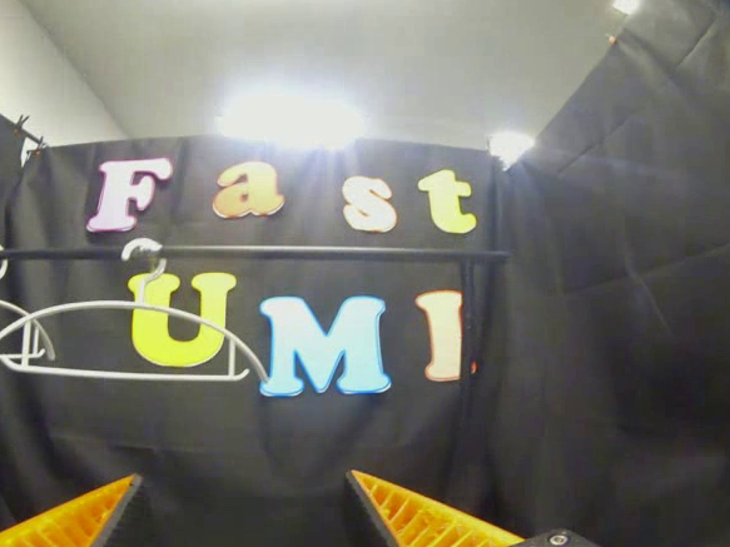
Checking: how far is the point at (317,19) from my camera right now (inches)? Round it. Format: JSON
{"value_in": 76}
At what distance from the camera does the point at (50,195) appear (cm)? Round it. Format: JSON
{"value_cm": 104}
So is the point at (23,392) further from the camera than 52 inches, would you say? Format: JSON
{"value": false}
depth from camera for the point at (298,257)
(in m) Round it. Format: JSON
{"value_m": 0.47}
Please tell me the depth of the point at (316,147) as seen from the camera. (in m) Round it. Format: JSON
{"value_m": 1.36}
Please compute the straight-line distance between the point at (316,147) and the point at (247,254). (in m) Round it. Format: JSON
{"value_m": 1.02}
